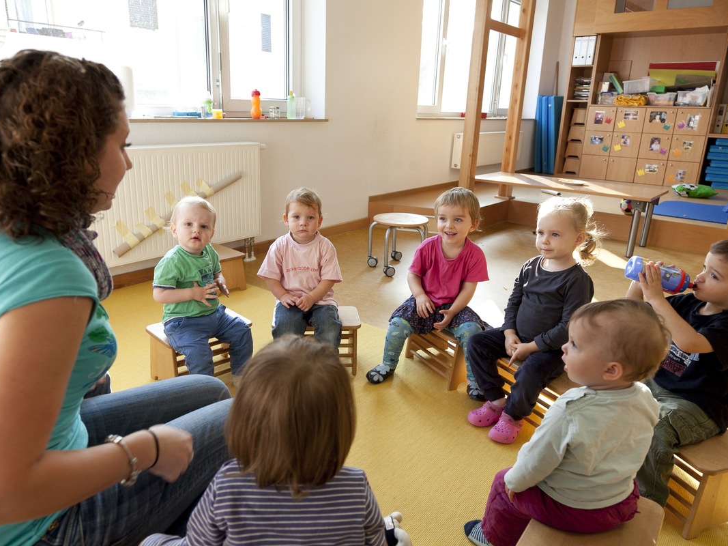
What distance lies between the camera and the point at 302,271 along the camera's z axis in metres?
2.20

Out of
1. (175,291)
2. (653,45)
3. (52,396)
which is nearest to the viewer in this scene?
(52,396)

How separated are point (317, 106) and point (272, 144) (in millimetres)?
571

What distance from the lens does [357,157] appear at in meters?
4.54

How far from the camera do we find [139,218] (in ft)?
9.77

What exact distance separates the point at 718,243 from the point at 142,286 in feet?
9.47

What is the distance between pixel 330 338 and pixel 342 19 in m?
2.86

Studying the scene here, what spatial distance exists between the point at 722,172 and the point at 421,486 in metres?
6.09

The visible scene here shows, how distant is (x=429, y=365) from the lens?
2345 millimetres

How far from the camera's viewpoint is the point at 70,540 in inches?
29.6

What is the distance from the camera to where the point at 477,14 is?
423 centimetres

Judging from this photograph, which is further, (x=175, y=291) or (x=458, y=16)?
(x=458, y=16)

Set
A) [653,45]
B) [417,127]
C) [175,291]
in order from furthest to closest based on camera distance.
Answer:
[653,45], [417,127], [175,291]

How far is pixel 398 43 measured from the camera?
15.1 feet

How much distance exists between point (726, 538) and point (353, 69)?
148 inches

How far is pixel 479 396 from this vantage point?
208 centimetres

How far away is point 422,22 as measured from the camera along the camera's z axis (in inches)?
197

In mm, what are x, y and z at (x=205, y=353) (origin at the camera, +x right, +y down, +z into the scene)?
(-577, 294, 1873)

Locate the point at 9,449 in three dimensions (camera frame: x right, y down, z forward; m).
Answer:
(-0.39, 0.19, 0.56)

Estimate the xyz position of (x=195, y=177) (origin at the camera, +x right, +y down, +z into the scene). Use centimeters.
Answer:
(-104, -59, 317)

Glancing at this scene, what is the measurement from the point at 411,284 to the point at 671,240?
333cm

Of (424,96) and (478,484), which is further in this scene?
(424,96)
